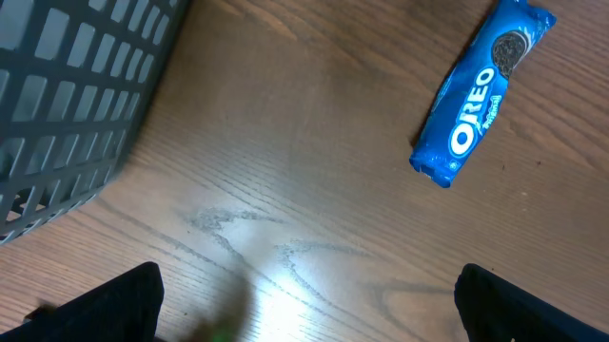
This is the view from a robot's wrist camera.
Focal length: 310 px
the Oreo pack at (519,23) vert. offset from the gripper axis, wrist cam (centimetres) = up: 7
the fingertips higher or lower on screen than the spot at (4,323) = higher
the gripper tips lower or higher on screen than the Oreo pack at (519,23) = lower
